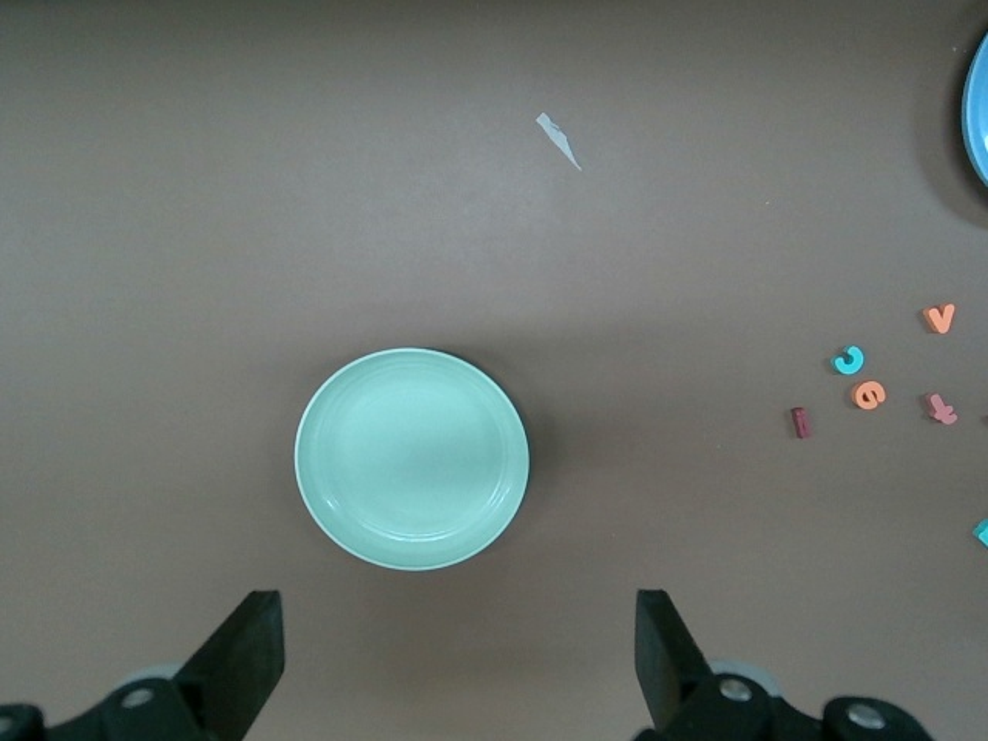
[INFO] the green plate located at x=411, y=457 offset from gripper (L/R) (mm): left by 67
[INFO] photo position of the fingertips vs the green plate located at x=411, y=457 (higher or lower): lower
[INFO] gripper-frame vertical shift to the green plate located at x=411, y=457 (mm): down by 40
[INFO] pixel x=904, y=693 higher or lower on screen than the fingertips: lower
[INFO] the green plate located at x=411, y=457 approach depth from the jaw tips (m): 0.358
